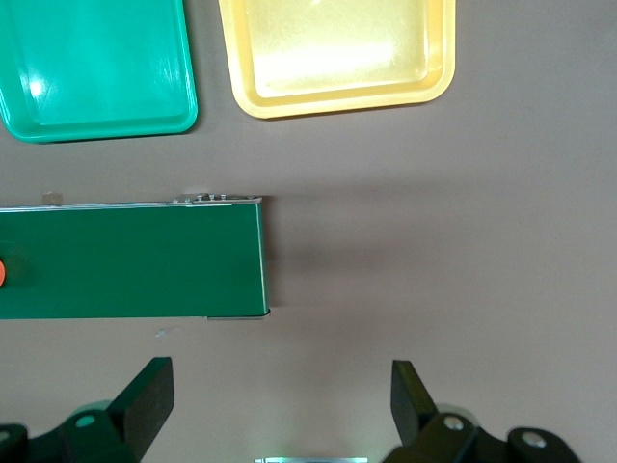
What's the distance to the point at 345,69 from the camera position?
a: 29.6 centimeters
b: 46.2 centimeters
b: 46.2 centimeters
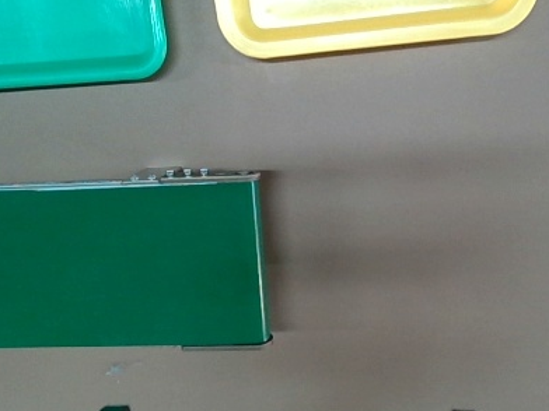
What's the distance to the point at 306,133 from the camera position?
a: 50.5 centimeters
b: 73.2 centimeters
a: 50.5 centimeters
